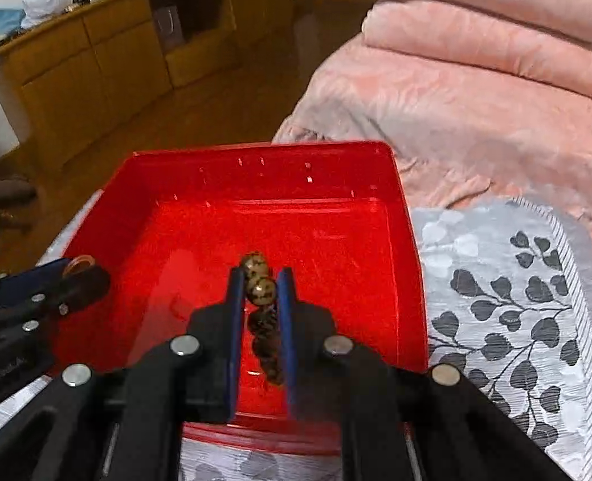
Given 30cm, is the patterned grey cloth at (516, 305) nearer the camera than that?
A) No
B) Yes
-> B
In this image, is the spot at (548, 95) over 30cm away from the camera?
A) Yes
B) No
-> A
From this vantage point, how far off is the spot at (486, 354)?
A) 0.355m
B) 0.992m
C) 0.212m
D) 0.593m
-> C
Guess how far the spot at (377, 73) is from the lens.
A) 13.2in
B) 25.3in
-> B
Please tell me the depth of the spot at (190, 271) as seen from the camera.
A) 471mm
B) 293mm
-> B
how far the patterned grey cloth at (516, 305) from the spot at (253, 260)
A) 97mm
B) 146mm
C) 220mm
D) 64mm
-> C
